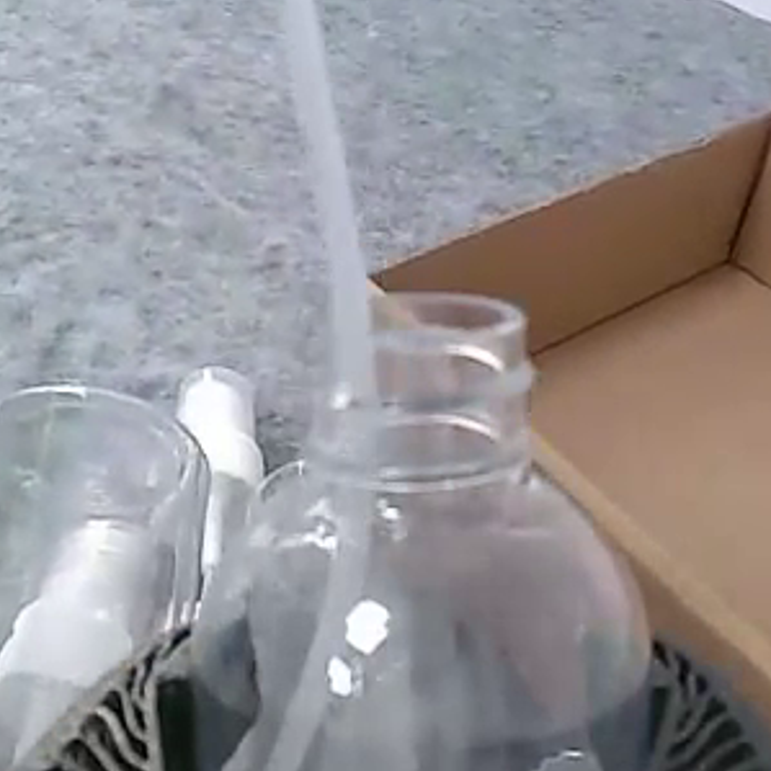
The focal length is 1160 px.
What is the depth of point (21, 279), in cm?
32.8
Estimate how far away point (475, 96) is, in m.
0.458
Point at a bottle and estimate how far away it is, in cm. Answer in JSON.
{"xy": [424, 643], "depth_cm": 10.2}
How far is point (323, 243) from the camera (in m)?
0.368
